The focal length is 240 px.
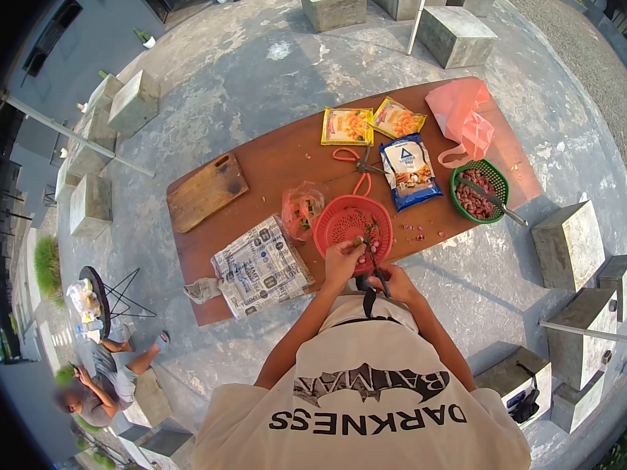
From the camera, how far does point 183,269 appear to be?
0.871 metres

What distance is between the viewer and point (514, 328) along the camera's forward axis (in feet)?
4.112

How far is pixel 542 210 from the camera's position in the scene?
1.254 m

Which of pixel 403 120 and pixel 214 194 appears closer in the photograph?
pixel 403 120

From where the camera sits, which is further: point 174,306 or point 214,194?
point 174,306

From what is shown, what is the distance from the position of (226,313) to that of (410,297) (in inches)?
25.23

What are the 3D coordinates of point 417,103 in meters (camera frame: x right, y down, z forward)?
(0.383, -0.504, 0.755)

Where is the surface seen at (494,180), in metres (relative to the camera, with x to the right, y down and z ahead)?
(0.645, -0.197, 0.669)

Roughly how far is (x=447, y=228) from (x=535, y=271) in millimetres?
1374

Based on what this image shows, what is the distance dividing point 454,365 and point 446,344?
5.6 cm

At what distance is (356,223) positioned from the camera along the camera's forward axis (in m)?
0.771

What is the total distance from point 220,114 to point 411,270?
1929mm

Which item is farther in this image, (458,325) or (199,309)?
(458,325)

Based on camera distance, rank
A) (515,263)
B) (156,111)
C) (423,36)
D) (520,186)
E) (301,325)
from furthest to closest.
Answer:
(156,111), (423,36), (515,263), (520,186), (301,325)

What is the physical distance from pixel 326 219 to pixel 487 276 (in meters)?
1.318

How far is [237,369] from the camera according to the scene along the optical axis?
1583 mm

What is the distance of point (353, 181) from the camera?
78.3 centimetres

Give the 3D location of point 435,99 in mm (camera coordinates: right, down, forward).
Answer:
(442, -510, 706)

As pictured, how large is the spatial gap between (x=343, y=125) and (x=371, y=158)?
16.0cm

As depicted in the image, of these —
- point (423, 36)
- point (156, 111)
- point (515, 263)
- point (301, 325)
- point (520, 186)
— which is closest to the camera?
point (301, 325)

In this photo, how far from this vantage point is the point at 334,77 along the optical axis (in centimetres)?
161.8

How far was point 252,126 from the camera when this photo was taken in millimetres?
1667

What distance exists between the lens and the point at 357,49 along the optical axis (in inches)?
64.04
